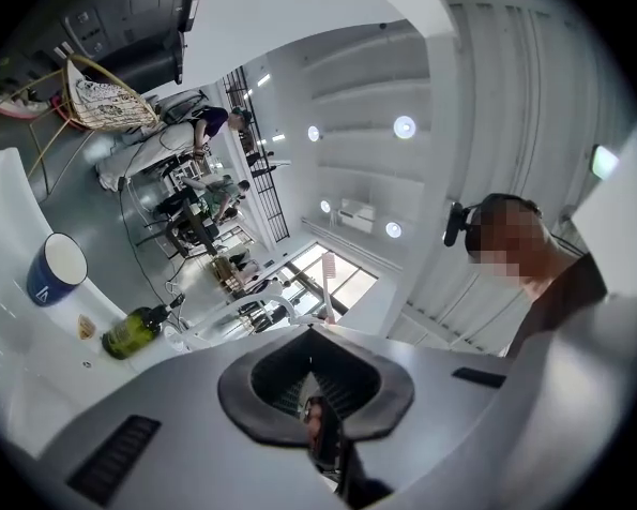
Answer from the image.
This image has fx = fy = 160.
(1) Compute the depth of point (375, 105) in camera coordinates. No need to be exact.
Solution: 3.6 m
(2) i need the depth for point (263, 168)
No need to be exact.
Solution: 5.5 m
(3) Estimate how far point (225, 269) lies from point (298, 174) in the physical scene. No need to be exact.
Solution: 4.8 m
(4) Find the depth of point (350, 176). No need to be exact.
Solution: 5.6 m
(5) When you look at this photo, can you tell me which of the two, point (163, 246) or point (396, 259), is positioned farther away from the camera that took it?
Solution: point (396, 259)
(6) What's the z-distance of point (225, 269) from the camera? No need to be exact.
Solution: 5.1 m
